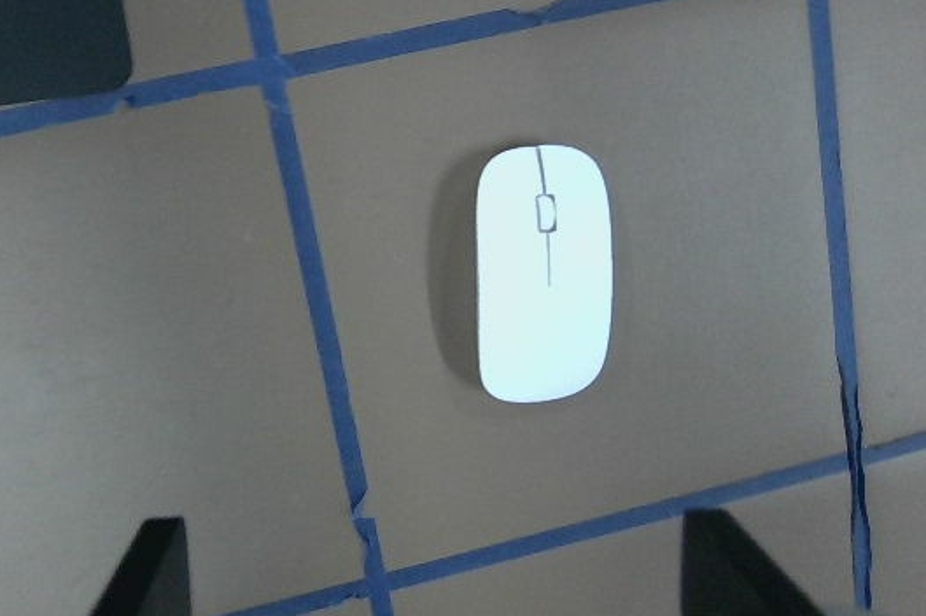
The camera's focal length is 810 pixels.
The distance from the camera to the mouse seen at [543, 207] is 33.6 cm.
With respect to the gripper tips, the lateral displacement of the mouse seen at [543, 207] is 5.9 cm to the right.
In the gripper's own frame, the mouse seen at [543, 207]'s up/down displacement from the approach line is 5.5 cm up.
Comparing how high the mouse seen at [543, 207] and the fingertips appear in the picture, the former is higher.
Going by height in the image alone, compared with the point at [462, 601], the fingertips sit higher.
